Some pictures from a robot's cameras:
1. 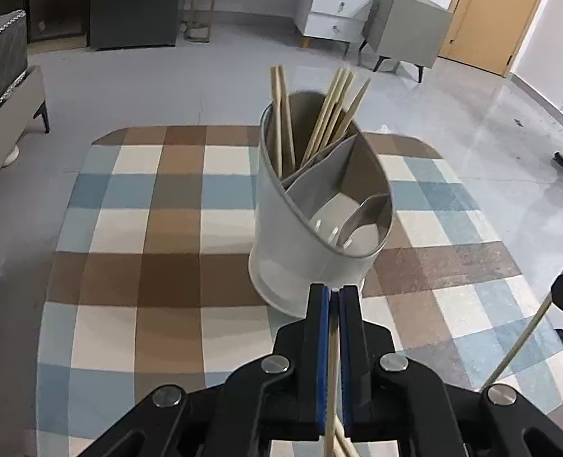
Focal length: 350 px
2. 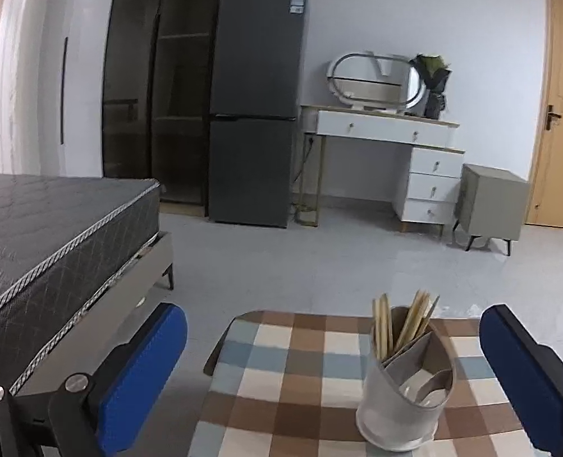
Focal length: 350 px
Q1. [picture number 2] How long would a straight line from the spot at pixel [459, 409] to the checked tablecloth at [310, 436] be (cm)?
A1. 23.5 centimetres

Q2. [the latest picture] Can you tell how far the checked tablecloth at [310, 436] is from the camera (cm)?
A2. 40.8 centimetres

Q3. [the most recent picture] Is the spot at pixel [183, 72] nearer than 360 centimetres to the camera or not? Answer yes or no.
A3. yes

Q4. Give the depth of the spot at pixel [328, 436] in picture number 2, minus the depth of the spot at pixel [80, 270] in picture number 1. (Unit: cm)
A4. 9.1 centimetres

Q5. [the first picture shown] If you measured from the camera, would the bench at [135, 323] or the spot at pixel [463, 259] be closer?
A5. the bench at [135, 323]

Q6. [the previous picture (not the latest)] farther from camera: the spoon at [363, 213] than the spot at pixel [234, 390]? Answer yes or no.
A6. yes

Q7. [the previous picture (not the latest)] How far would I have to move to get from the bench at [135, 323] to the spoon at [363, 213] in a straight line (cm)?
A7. 22.7 centimetres

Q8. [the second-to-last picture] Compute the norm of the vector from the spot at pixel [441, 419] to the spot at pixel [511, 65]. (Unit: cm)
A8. 353.5 centimetres

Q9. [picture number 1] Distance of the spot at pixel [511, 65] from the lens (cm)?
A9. 244.8 centimetres

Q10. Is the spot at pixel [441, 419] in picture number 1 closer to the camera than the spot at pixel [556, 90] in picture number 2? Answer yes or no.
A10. yes

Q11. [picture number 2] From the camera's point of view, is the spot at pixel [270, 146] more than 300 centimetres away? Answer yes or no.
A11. no

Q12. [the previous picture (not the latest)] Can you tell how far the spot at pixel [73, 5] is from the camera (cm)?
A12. 132.1 centimetres

